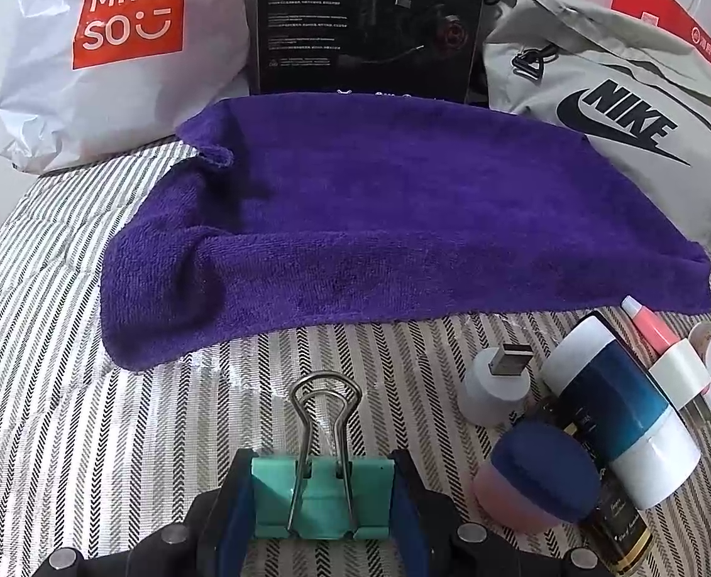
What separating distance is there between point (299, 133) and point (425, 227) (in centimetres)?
13.8

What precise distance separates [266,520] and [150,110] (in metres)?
0.306

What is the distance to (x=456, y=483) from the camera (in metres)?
0.116

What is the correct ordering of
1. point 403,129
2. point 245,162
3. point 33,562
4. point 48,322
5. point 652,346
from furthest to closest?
1. point 403,129
2. point 245,162
3. point 652,346
4. point 48,322
5. point 33,562

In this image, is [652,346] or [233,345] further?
[652,346]

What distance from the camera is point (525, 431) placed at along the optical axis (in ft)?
0.321

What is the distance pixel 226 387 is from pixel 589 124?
1.281 feet

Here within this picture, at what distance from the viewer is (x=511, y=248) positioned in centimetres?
15.4

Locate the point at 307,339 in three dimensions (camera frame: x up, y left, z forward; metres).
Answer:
(-0.021, 0.019, 0.155)

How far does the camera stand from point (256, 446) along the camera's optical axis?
4.70 inches

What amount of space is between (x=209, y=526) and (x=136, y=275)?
8.9 cm

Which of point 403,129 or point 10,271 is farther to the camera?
point 403,129

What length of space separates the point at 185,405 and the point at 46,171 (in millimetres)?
298

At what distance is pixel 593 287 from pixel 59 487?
0.257 metres

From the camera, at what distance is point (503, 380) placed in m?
0.122

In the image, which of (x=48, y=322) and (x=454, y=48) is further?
(x=454, y=48)

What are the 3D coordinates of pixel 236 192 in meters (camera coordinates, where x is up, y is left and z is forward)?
(0.058, 0.067, 0.212)

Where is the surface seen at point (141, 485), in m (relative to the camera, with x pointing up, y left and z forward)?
(-0.064, 0.072, 0.103)

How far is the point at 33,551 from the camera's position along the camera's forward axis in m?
0.075

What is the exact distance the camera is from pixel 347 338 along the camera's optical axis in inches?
6.17

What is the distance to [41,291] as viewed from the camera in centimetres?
16.6

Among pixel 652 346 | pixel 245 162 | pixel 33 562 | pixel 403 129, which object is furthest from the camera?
pixel 403 129

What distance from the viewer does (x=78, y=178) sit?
10.31 inches
